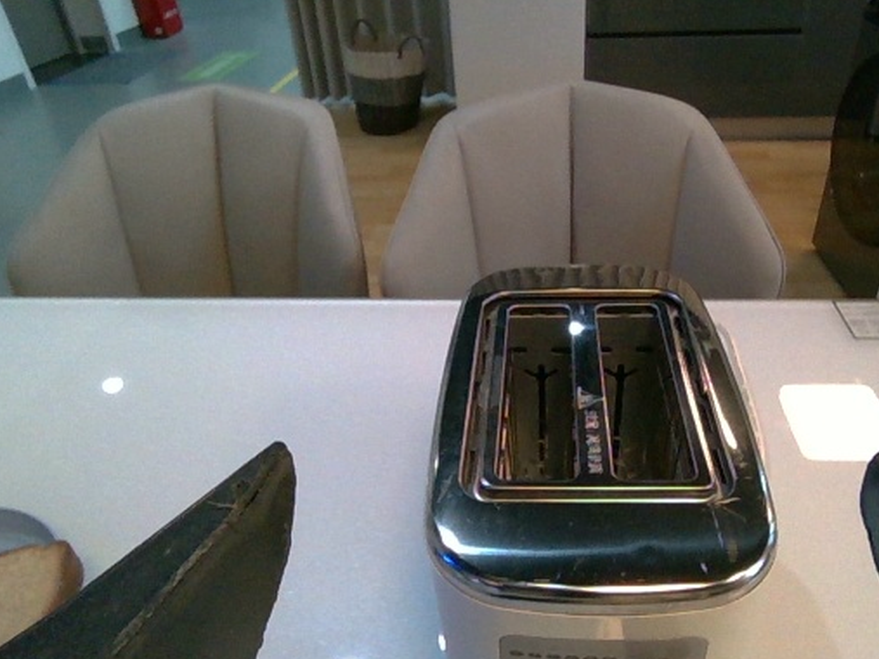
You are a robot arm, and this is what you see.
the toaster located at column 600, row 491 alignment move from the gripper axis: right 2.6cm, down 14.3cm
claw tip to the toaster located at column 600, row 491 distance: 20.3cm
